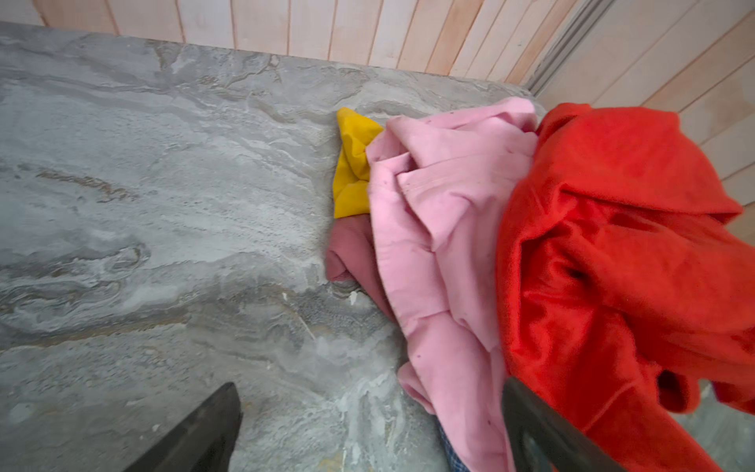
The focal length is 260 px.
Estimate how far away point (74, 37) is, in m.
0.295
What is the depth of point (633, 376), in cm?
13.7
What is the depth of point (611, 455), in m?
0.131
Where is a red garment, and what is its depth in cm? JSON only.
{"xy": [625, 274], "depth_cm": 13.4}
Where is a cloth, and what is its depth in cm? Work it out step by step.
Position in the image: (449, 163)
Opposite edges: (432, 413), (454, 111)
Size in the image = √((454 − 432)² + (413 − 111)²) = 303 px
Actual size ≈ 25.7 cm
Distance = focal length × actual size / size in the image = 260 × 25.7 / 303 = 22.1 cm
